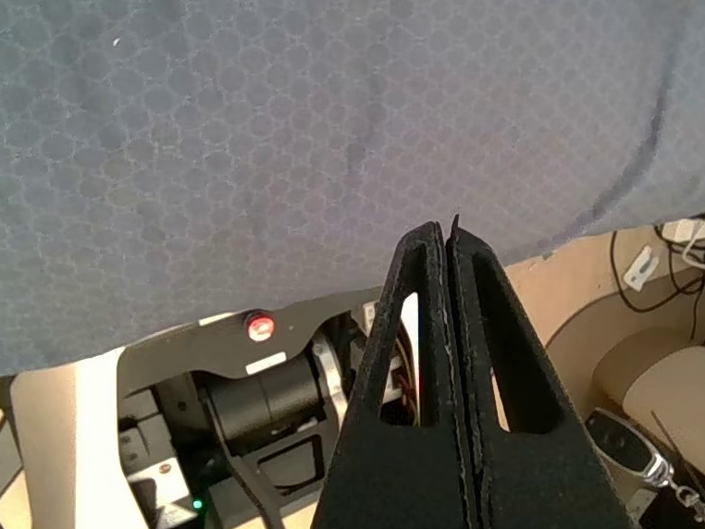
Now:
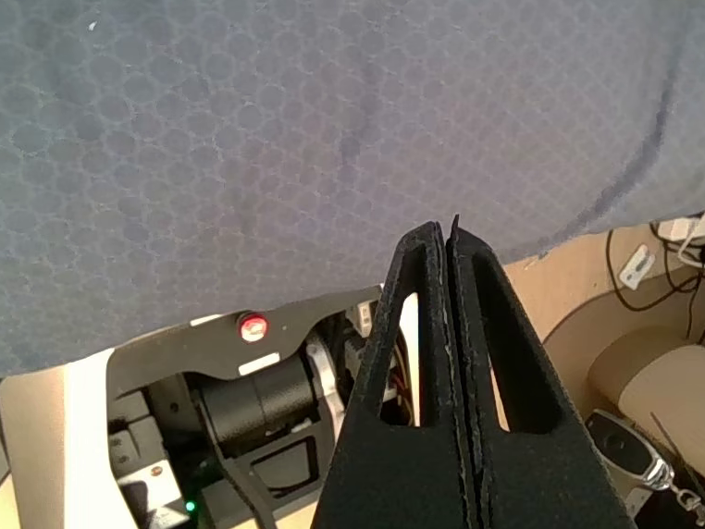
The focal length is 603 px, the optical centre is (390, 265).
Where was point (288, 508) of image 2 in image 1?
[294, 505]
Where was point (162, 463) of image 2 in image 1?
[170, 461]
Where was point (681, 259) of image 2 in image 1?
[685, 260]
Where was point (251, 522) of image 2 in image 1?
[257, 520]
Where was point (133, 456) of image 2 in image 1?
[142, 453]
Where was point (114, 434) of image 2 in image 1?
[124, 431]
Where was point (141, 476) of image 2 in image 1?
[150, 473]
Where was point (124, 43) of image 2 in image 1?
[145, 58]
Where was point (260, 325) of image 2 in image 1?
[267, 324]
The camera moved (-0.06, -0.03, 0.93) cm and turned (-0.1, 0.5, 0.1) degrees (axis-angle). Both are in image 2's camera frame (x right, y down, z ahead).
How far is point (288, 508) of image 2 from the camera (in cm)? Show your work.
Match in image 1: (294, 505)
Lens distortion: small
Without the rotation = (294, 505) rotated by (0.1, -0.5, -0.1) degrees = (289, 504)
Parallax in y = 504 - 508 = -4 px, too small to triangulate
Depth ≈ 68.6 cm
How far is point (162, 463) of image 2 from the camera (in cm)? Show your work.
Match in image 1: (170, 461)
Lens distortion: small
Without the rotation = (170, 461) rotated by (0.1, -0.5, -0.1) degrees = (164, 461)
Parallax in x = 164 - 162 = 2 px, too small to triangulate
Depth ≈ 65.1 cm
